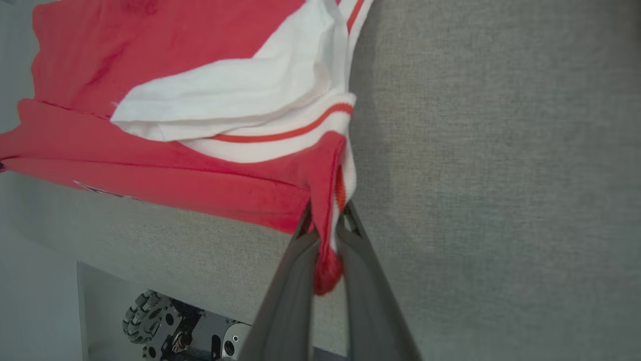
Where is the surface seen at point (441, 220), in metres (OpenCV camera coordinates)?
(0.064, 0.021, 0.130)

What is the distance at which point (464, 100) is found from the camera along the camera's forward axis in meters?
0.12

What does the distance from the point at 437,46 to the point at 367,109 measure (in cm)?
4.8

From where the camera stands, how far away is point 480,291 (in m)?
0.12

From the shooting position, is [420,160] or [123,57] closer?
[420,160]

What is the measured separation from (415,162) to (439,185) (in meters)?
0.02

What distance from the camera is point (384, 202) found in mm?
140

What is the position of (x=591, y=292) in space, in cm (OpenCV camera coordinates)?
(12.4, 5.0, 10.6)

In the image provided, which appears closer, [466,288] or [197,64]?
[466,288]

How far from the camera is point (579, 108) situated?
109 millimetres

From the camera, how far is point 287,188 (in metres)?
0.14

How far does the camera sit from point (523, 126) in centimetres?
11.7

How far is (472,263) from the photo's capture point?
125 mm

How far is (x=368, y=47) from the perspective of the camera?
0.14 m

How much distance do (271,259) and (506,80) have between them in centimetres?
16.5

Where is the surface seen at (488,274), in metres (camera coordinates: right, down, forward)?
(0.085, 0.046, 0.122)

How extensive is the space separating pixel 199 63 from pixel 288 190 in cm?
10.9

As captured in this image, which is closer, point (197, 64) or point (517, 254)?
point (517, 254)

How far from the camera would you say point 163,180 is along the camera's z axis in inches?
6.77

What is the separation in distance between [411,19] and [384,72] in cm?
3.2

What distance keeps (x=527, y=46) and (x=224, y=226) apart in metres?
0.20
